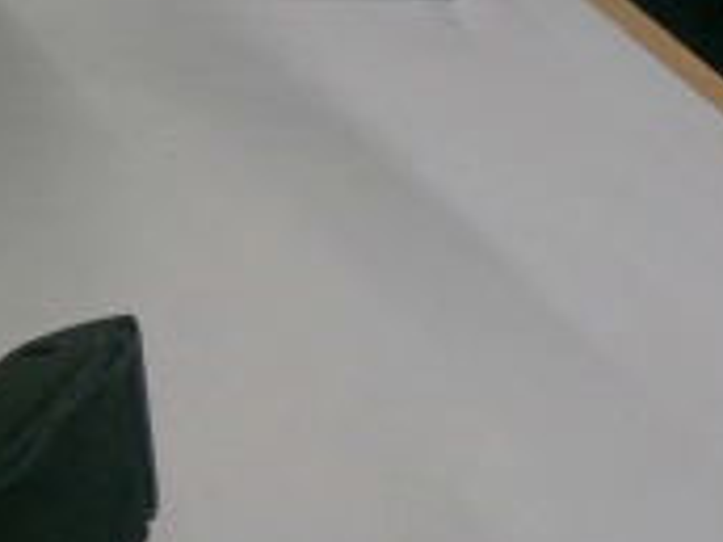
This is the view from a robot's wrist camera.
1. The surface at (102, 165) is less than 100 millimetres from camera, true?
no
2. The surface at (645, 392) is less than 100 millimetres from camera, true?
no
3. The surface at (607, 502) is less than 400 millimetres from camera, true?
yes
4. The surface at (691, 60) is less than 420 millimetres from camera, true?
no
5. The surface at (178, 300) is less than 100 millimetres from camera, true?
no
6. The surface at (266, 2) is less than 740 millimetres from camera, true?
yes
